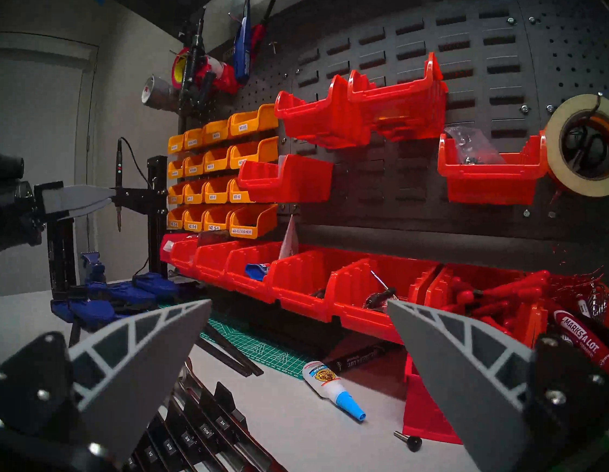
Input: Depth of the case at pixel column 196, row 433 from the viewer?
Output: ~221 mm
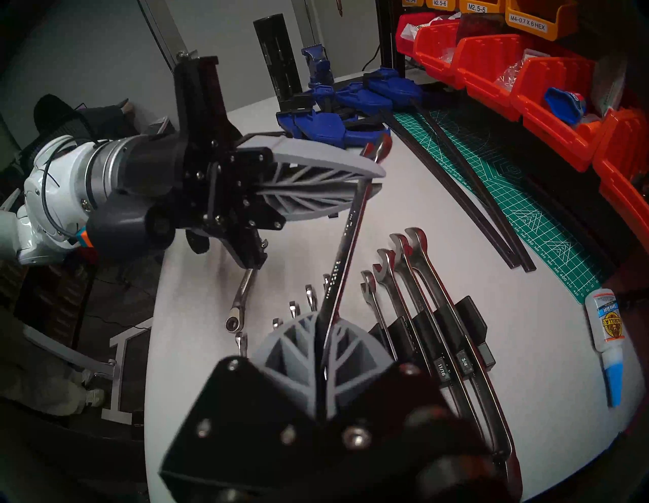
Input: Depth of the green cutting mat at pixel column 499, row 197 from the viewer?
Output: ~278 mm
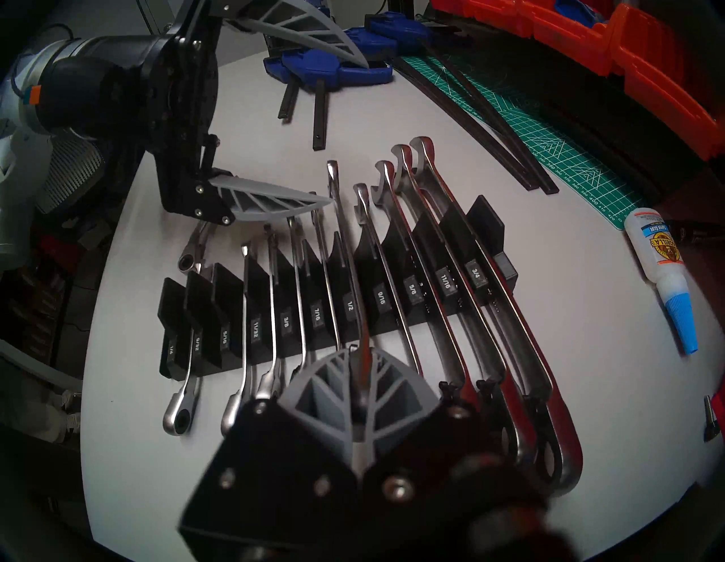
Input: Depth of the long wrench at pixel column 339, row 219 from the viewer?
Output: ~200 mm
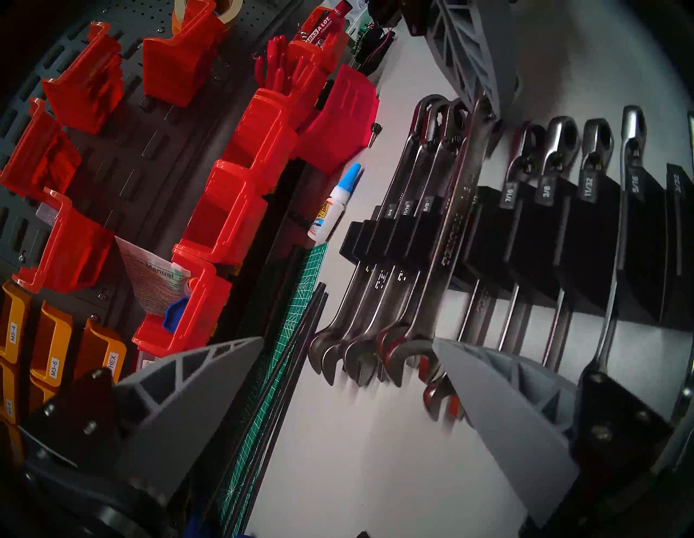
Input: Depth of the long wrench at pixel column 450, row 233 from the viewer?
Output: ~127 mm
